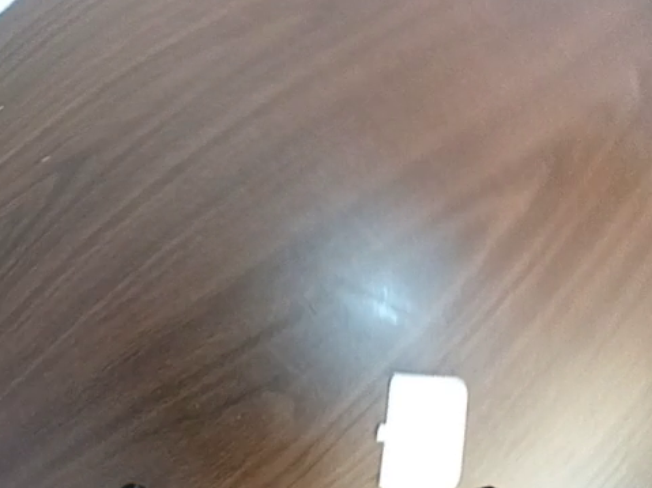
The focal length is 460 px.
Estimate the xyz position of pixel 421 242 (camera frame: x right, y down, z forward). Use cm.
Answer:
(4.9, -0.1, 23.5)

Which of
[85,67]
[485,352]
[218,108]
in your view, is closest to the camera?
[485,352]

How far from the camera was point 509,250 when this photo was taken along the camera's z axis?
0.232m

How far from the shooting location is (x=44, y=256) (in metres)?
0.247

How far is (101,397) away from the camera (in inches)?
8.62

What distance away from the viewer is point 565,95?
0.856ft

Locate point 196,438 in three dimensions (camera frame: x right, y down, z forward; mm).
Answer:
(-65, 98, 211)

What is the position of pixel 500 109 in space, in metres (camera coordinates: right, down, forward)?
(0.106, -0.083, 0.259)

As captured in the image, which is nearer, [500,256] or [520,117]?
[500,256]

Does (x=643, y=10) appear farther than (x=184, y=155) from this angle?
Yes

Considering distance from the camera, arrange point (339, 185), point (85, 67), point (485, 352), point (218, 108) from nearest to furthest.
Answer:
point (485, 352) → point (339, 185) → point (218, 108) → point (85, 67)

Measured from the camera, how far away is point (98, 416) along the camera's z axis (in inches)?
8.49

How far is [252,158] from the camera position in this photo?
0.256m

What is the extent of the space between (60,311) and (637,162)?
1.199 ft

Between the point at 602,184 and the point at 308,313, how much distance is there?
0.190m

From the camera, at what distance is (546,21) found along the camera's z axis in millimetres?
282

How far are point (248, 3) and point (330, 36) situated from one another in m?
0.070

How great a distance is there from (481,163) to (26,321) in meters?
0.284

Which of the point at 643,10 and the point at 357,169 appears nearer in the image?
the point at 357,169

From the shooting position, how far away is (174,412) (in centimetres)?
21.5

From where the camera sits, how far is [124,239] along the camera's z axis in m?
0.246

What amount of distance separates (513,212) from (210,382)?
185 mm

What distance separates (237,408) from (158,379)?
4.5cm
